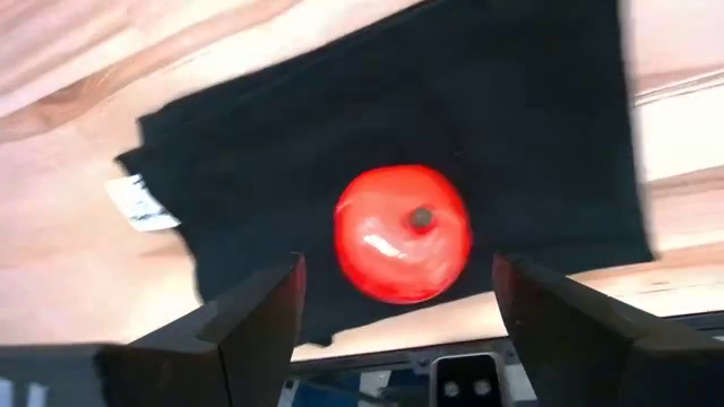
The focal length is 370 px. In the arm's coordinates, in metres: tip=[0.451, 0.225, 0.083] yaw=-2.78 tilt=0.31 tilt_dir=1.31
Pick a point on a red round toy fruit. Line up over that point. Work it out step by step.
Red round toy fruit: at (401, 214)
Going straight down, the gripper lands at: (416, 191)
Gap right in the image ~ -0.005 m
Gap up in the image ~ -0.007 m
Image right, in the arm's axes = (cos(yaw), sin(yaw)) = (cos(-2.78), sin(-2.78)) = (-0.935, -0.354)
Image up, in the arm's axes = (-sin(yaw), cos(yaw)) = (0.354, -0.935)
Move = gap right * image right + gap up * image up = -0.005 * (-0.935, -0.354) + (-0.007) * (0.354, -0.935) = (0.002, 0.008) m
Goal = tip + move = (0.451, 0.225) + (0.002, 0.008) = (0.453, 0.233) m
Distance to move = sqrt(0.002**2 + 0.008**2) = 0.008 m
Already lined up (within 0.02 m)? 0.008 < 0.02, so yes
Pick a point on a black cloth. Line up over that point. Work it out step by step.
Black cloth: at (471, 89)
Going straight down, the gripper lands at: (416, 191)
Gap right in the image ~ 0.017 m
Gap up in the image ~ 0.031 m
Image right, in the arm's axes = (cos(yaw), sin(yaw)) = (cos(-2.78), sin(-2.78)) = (-0.935, -0.354)
Image up, in the arm's axes = (-sin(yaw), cos(yaw)) = (0.354, -0.935)
Move = gap right * image right + gap up * image up = 0.017 * (-0.935, -0.354) + 0.031 * (0.354, -0.935) = (-0.005, -0.035) m
Goal = tip + move = (0.451, 0.225) + (-0.005, -0.035) = (0.446, 0.190) m
Distance to move = sqrt((-0.005)**2 + (-0.035)**2) = 0.035 m
Already lined up (within 0.02 m)? 0.035 >= 0.02, so no
